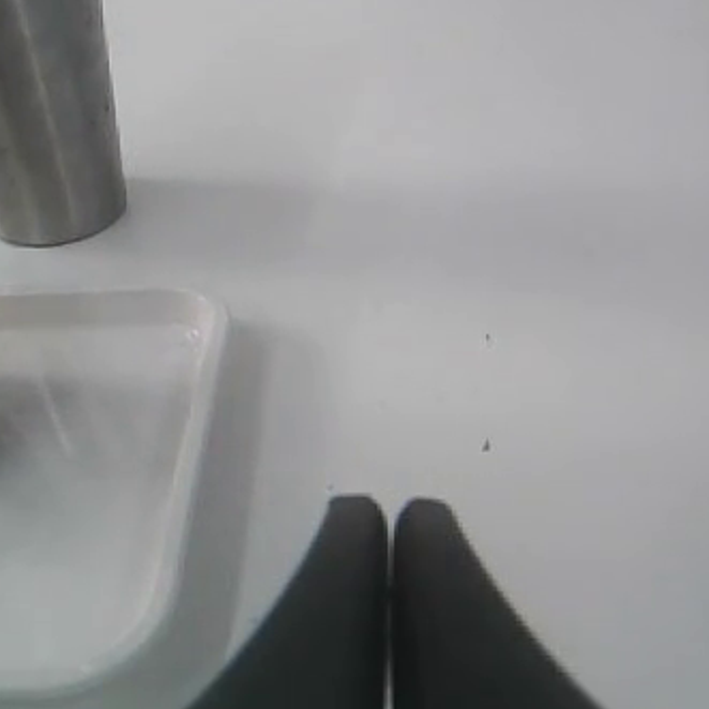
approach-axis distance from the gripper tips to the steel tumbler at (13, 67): 325 mm
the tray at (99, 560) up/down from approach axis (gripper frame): down: 108 mm
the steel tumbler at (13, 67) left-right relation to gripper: left
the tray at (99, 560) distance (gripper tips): 225 mm
